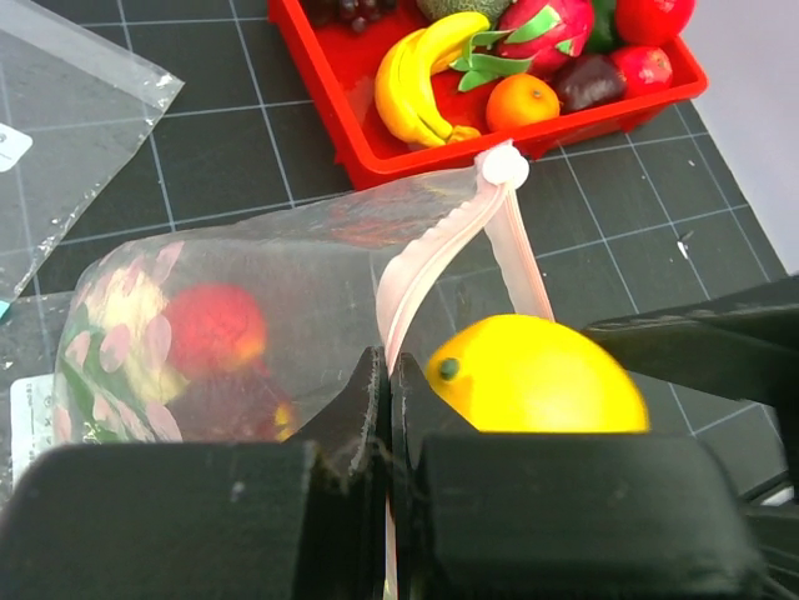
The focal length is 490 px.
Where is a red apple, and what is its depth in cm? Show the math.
Location: (644, 68)
Endpoints: (635, 46), (651, 92)
Span in pixels = √((651 - 635)² + (92 - 46)²) = 49 px
Physical span ≈ 5.5 cm
Distance = focal length × physical span / span in pixels = 490 × 5.5 / 49 = 55.0 cm
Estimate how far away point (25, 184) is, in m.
0.388
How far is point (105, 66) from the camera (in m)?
0.437
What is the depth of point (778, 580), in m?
0.117
